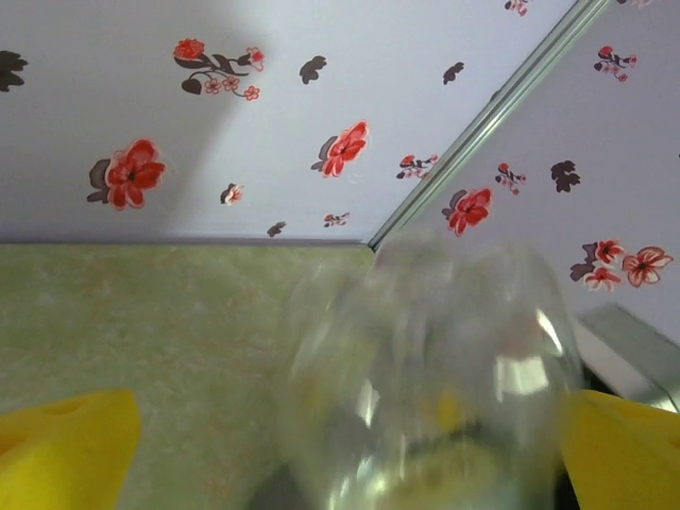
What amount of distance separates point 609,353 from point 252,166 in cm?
58.5

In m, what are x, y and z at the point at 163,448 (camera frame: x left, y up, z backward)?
(0.194, -0.213, -0.453)

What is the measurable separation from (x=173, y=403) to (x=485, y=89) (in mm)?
728

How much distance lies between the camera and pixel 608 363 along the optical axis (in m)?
0.114

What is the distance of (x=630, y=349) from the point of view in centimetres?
11.4

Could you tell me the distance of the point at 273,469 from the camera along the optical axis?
505mm

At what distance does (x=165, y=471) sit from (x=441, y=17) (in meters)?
0.675

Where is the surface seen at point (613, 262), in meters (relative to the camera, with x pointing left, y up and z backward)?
(-0.459, -0.014, -0.694)

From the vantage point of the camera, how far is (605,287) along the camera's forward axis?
2.308ft

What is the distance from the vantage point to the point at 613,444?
75mm

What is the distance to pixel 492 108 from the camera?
806 millimetres

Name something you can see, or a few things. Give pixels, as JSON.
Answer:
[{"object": "blurred bottle", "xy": [436, 361]}]

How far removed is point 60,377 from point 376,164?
1.937 ft

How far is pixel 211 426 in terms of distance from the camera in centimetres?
49.8

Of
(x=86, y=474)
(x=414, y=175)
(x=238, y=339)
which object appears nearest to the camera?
(x=86, y=474)

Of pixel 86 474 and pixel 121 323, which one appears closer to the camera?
pixel 86 474

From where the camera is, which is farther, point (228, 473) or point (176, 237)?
point (176, 237)

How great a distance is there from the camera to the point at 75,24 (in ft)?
1.272
